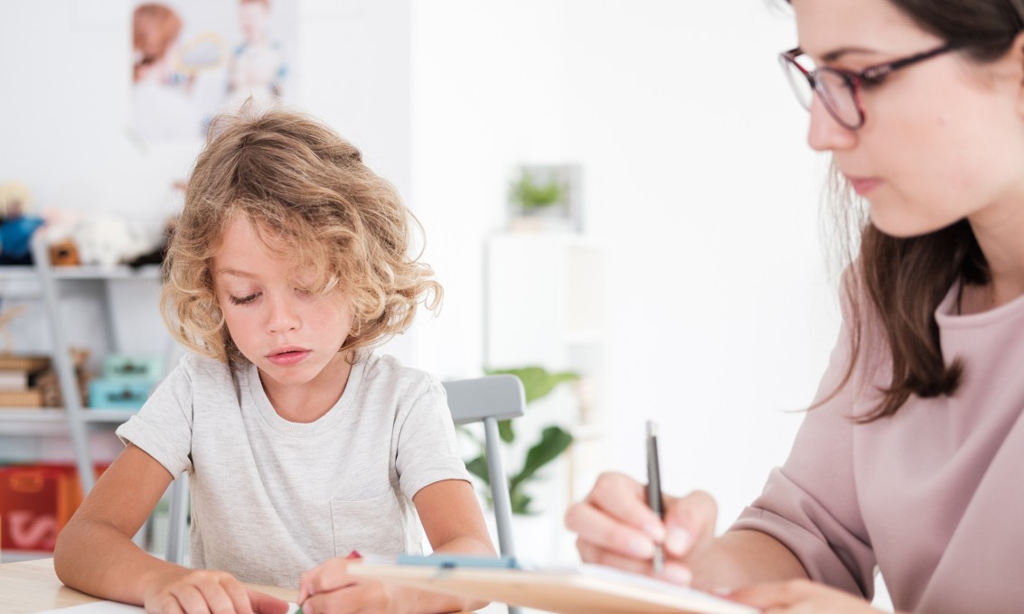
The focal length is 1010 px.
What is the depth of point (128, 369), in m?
3.39
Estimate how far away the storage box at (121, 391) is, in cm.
333.4
